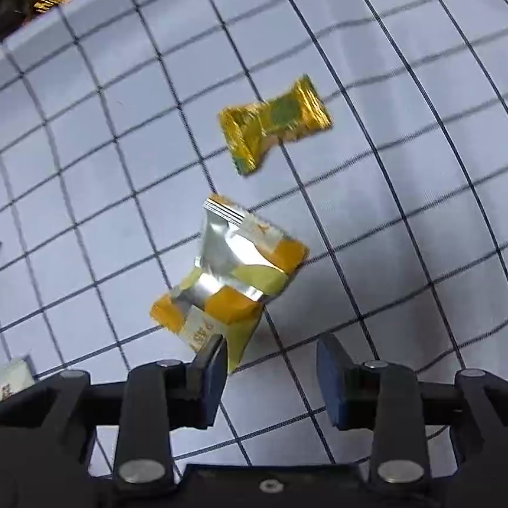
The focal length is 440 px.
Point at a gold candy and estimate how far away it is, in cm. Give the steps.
Location: (251, 128)
Edges: (227, 146), (319, 98)
Apparent span = sqrt((319 - 227)^2 + (146 - 98)^2) = 104 px
Physical span: about 5.1 cm
Distance = focal length * physical span / apparent span = 440 * 5.1 / 104 = 21.6 cm
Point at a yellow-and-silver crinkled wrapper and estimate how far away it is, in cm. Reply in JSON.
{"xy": [248, 259], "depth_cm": 20.3}
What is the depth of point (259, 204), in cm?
22.1
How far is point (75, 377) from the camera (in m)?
0.084
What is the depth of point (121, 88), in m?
0.236
